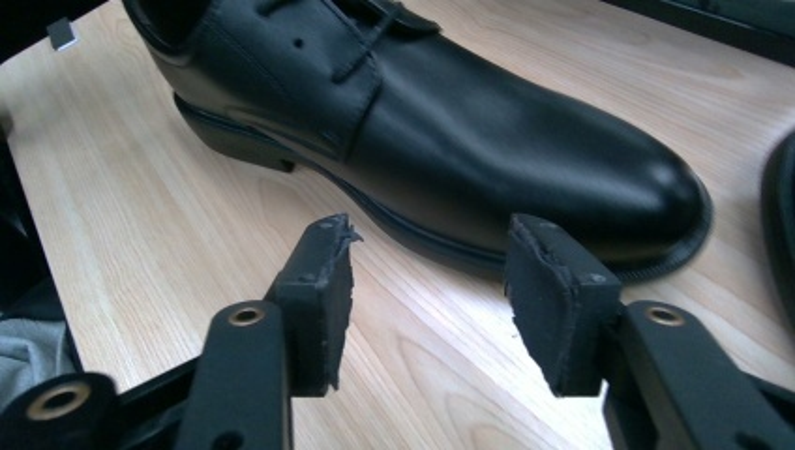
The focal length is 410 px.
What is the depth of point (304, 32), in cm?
15.9
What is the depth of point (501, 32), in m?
0.267
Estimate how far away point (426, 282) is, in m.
0.190
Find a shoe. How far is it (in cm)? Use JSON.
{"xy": [327, 85], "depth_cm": 16.0}
